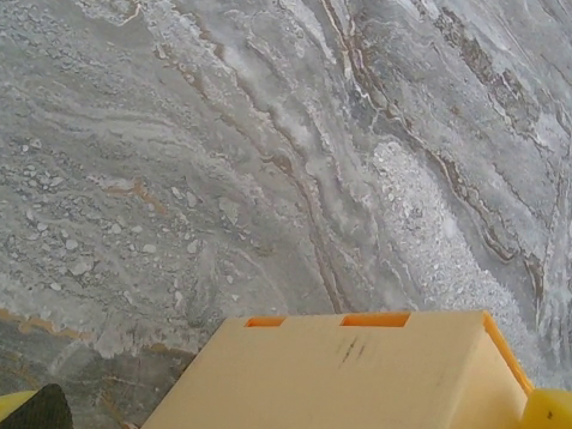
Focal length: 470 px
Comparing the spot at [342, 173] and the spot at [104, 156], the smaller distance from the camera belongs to the spot at [104, 156].
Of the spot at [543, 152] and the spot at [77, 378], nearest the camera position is the spot at [77, 378].
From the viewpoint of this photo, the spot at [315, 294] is 19.4 cm away.
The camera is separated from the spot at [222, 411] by 11.5 cm.
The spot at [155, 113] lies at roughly 16.8 cm from the camera.
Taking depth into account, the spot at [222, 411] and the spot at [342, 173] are 13.0 cm apart.
